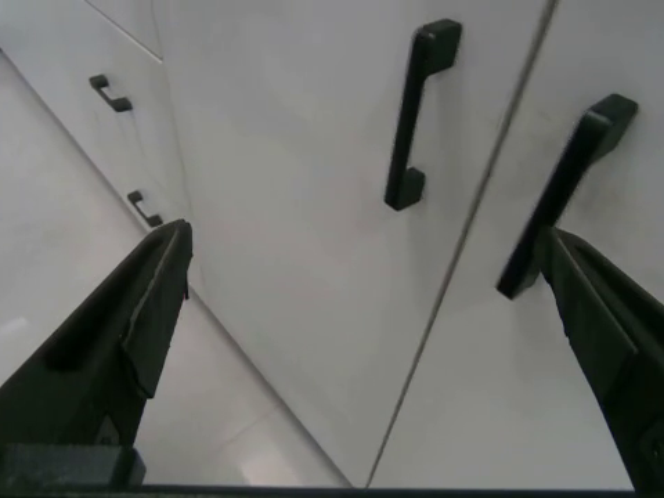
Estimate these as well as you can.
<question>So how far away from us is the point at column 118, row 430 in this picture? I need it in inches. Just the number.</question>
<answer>3</answer>
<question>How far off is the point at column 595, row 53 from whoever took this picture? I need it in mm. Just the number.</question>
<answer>166</answer>
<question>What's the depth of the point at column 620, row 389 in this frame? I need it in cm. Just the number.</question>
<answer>9</answer>
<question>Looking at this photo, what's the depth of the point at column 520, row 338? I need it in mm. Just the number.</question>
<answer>254</answer>
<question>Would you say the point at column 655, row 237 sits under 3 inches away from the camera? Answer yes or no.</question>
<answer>no</answer>
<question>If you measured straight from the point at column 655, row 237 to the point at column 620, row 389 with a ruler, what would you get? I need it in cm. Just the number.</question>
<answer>12</answer>
